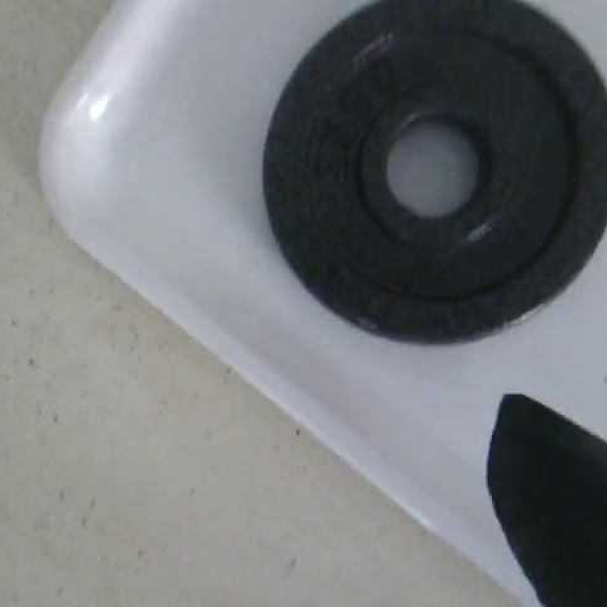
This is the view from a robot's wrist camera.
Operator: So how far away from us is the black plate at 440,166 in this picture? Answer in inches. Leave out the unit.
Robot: 6.9
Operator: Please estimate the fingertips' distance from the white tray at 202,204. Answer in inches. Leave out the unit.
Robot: 3.4
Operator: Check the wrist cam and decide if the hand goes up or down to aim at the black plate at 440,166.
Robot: up
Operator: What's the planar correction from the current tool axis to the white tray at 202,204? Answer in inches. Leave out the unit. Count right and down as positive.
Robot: -0.3, -1.0
